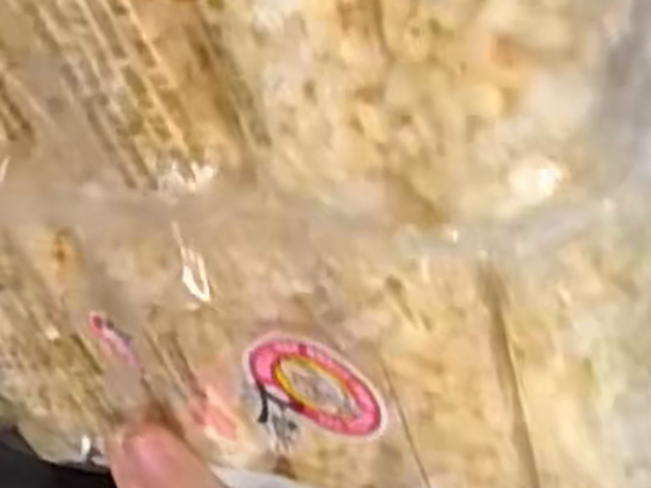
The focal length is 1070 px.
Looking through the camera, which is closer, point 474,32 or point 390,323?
point 474,32

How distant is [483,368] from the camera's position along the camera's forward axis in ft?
0.668

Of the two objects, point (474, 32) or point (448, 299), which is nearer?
point (474, 32)

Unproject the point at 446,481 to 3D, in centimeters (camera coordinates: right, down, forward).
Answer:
(2.5, 4.9, 23.1)

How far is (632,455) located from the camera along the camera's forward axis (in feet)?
0.659

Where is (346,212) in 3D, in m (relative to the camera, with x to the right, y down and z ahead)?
(0.003, -0.005, 0.172)

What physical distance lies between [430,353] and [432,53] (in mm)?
74

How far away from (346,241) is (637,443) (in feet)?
0.211

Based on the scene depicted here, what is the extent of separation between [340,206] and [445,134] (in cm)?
2.7

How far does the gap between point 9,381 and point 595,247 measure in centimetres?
16.4

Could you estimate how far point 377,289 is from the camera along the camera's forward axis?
0.190 meters

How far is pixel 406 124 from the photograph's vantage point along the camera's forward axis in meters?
0.155

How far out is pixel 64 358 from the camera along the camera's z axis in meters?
0.256

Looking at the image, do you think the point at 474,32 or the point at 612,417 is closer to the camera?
the point at 474,32

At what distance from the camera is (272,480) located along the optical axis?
0.255 metres

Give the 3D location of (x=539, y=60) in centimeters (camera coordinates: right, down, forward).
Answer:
(2.7, -2.3, 13.6)

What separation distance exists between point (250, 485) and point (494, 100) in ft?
0.491

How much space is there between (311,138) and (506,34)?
0.039 metres

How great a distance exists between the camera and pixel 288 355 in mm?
211

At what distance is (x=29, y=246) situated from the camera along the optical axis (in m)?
0.232

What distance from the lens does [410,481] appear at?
23.1 cm
